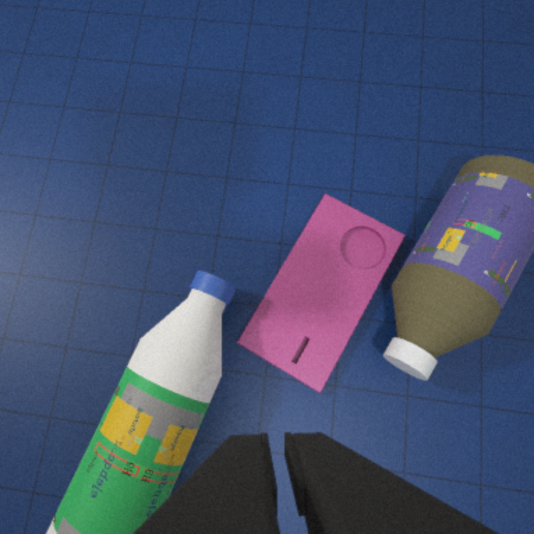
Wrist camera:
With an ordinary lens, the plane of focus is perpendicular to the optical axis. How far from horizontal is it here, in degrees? 14
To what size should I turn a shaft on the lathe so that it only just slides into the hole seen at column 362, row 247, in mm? 34
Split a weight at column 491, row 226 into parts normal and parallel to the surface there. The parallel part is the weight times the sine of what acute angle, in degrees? 9
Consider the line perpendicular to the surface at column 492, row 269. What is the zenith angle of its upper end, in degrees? 14
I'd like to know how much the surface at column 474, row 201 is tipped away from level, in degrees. 38
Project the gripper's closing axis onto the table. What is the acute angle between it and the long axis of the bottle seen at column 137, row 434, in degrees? 65
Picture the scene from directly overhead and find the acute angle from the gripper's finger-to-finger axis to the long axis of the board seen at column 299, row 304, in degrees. 58
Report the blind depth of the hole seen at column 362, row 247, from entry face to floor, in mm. 5
